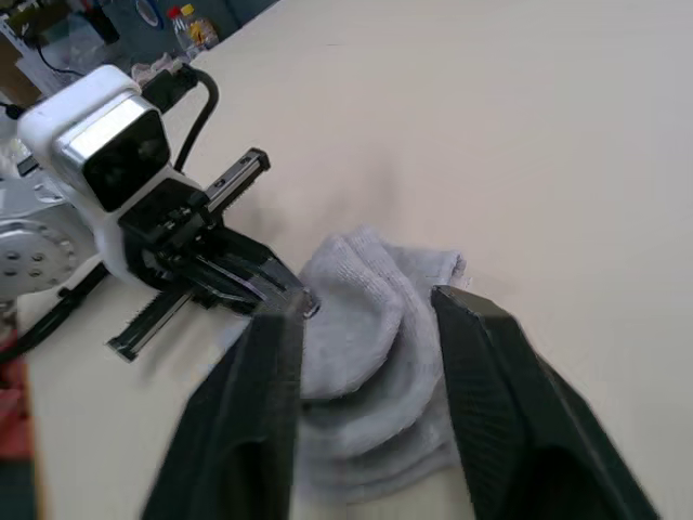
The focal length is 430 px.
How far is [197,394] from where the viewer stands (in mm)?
68

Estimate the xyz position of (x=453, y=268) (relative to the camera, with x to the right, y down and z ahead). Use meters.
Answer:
(0.039, 0.004, 0.157)

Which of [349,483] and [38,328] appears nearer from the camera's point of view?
[349,483]

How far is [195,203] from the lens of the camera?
0.186 metres

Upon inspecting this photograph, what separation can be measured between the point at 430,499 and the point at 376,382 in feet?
0.122

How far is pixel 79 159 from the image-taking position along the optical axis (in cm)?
14.6

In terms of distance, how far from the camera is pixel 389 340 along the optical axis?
0.436ft

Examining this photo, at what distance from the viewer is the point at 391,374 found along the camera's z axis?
130 millimetres

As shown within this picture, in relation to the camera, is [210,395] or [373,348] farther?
[373,348]

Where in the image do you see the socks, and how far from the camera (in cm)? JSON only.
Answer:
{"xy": [363, 325], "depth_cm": 14.8}

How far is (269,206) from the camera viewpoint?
272mm

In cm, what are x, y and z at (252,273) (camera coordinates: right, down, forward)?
(-4.2, 0.8, 18.8)

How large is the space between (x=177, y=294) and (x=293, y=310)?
136 millimetres

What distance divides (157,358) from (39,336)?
0.117m

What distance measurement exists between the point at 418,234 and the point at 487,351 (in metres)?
0.134

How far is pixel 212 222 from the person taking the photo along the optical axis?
7.85 inches

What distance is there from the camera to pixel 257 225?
0.865 feet

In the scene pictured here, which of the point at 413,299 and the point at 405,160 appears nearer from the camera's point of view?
the point at 413,299
